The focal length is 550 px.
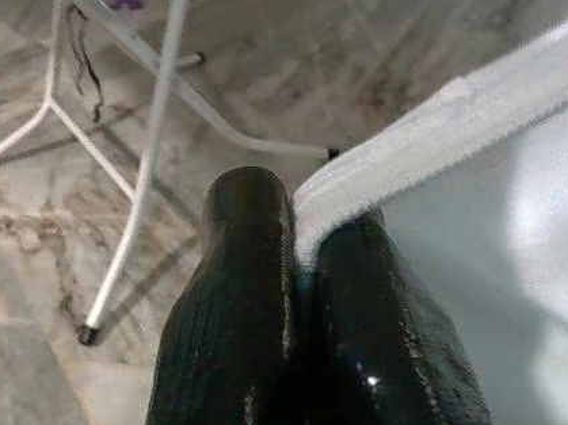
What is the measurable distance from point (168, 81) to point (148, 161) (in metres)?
0.137

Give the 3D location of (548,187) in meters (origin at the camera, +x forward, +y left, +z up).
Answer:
(0.134, -0.063, 0.006)

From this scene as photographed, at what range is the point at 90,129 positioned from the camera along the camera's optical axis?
1217mm

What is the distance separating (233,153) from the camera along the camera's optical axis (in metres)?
1.150

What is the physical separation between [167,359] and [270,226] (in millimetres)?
21

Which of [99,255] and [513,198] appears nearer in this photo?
[513,198]

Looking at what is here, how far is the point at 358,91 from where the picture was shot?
4.149 feet

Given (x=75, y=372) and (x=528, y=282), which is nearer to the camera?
(x=528, y=282)

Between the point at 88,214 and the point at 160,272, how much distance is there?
0.699 feet

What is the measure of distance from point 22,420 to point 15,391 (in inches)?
1.92

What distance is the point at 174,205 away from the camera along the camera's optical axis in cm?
106.9

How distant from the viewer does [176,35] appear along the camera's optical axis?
0.750 m

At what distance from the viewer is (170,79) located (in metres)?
0.776

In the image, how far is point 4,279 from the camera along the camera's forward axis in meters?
0.977

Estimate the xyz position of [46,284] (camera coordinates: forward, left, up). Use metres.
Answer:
(0.968, 0.423, -0.129)

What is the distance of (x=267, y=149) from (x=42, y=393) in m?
0.564

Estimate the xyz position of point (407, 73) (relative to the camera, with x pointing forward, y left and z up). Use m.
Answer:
(1.295, -0.291, 0.329)

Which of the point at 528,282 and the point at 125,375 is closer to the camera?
the point at 528,282

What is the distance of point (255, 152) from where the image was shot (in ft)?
3.750

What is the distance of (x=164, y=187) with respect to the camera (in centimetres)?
110.1

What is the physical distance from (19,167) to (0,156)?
0.050 metres
